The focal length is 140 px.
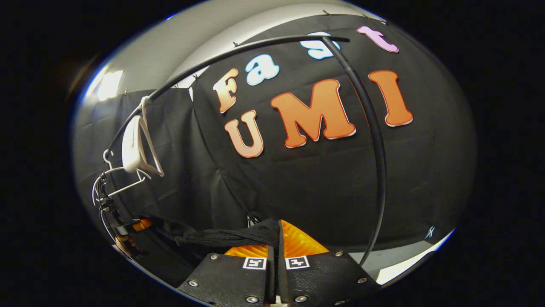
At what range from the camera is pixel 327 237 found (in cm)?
79.5

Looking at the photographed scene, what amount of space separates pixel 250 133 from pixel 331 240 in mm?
1064

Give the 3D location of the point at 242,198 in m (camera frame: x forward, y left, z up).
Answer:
(1.169, 0.293, -0.430)

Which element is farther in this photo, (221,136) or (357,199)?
(221,136)

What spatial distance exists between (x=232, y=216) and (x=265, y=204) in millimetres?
364

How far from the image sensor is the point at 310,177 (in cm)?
72.7

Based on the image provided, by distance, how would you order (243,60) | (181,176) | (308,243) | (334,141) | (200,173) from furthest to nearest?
1. (200,173)
2. (181,176)
3. (243,60)
4. (334,141)
5. (308,243)

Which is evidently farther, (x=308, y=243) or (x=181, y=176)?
(x=181, y=176)

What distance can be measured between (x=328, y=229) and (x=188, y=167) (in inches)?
46.61

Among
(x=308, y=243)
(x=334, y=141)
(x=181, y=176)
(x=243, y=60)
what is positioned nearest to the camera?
(x=308, y=243)

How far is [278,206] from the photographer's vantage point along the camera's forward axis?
0.931 metres

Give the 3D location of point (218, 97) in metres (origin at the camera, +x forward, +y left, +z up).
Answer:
(0.916, 0.436, 0.532)

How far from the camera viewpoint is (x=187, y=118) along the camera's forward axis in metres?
1.059

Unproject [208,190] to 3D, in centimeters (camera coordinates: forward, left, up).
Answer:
(103.1, 55.3, -32.5)

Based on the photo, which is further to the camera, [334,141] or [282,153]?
[282,153]

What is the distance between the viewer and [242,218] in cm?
113.5

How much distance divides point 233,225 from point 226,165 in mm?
618

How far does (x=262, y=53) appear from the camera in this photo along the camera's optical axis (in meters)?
0.630

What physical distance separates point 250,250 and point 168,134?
1192mm

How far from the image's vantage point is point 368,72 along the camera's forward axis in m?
0.408

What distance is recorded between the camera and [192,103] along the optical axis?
1.125 m

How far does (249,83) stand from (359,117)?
2.221 feet

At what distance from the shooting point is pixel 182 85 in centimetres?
105.5
